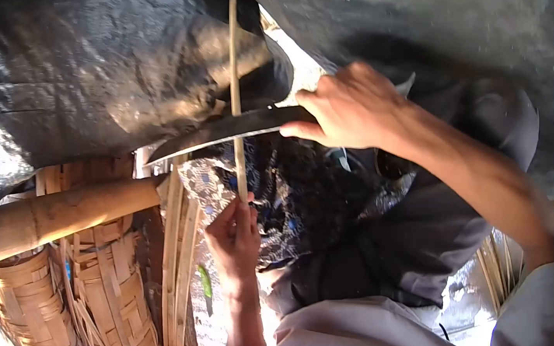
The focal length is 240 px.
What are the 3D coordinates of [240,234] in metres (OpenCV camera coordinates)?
(-0.045, 0.075, 0.280)

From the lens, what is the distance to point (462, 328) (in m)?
0.425

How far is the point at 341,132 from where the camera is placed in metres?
0.232

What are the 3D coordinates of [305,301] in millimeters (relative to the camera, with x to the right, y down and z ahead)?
(47, 223, 369)

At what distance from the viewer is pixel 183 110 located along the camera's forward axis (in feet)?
1.494

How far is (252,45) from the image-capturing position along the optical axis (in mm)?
421

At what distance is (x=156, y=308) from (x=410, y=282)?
2.708 ft

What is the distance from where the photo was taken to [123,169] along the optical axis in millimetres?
564

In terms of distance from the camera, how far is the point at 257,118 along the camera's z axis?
30.2cm

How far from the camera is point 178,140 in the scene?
13.42 inches

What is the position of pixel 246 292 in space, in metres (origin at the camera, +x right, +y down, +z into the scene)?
(-0.039, 0.149, 0.270)

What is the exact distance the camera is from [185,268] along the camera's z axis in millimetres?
603

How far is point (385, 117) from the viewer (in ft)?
0.655

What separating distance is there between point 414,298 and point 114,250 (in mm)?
686

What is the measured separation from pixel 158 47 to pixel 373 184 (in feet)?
1.576
